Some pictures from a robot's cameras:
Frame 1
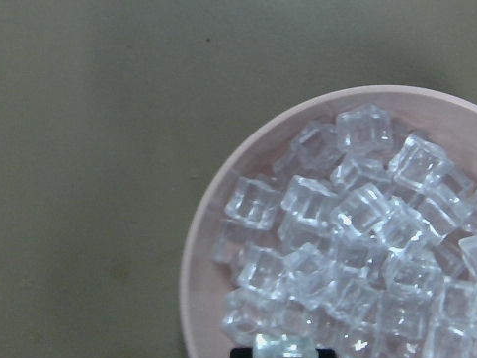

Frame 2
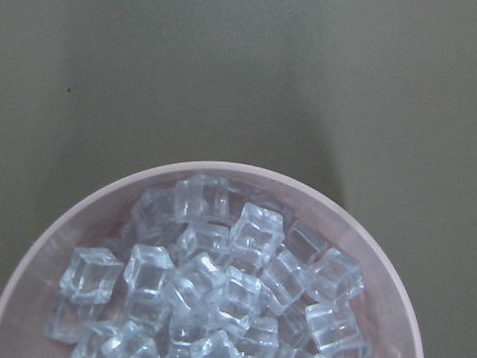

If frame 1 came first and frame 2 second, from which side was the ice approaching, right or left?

Right.

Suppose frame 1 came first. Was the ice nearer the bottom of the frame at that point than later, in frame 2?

No.

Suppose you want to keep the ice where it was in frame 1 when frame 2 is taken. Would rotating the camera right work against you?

Yes.

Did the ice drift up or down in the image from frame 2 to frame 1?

Up.

